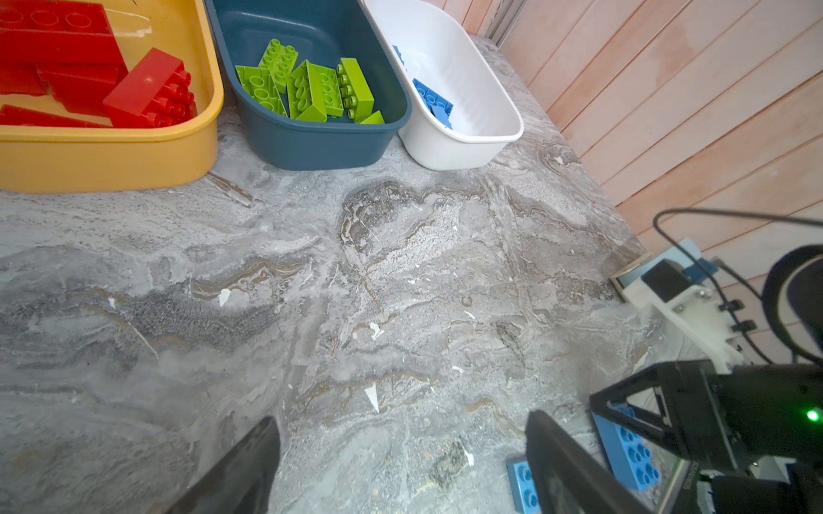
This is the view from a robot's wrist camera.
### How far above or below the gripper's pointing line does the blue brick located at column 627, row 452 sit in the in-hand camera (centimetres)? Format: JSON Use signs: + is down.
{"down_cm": 18.5}

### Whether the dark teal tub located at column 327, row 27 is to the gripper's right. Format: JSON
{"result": false}

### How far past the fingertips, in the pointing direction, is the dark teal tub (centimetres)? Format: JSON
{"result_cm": 40.1}

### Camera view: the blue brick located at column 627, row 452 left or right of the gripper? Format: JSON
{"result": "right"}

